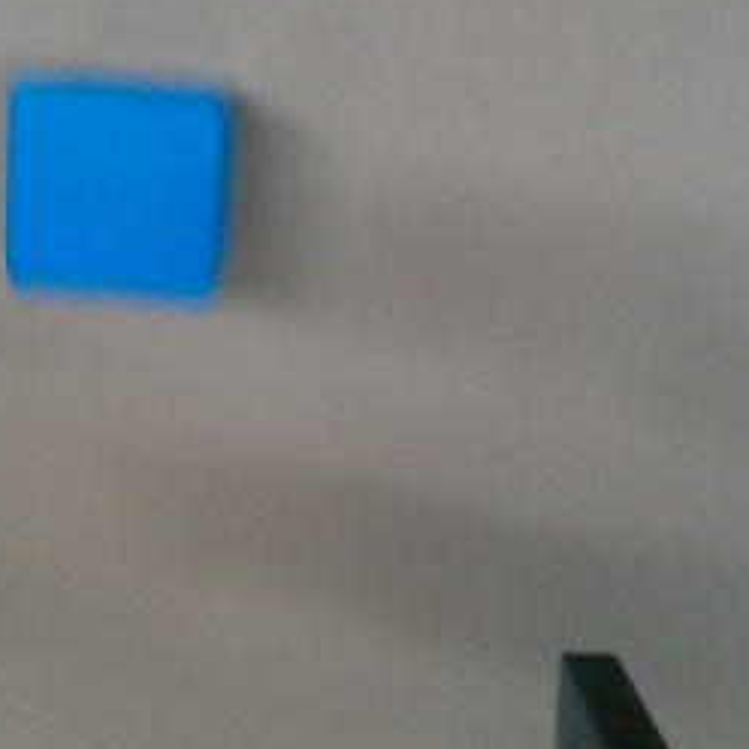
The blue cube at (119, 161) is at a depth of 0.267 m.
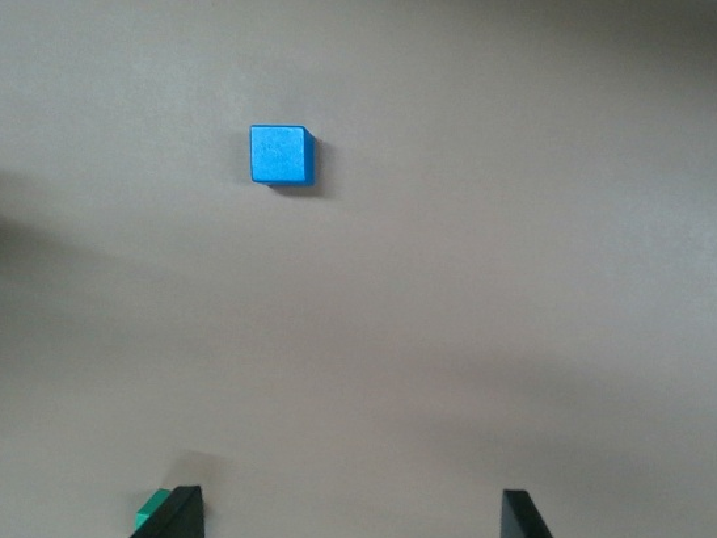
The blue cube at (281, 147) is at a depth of 0.446 m.
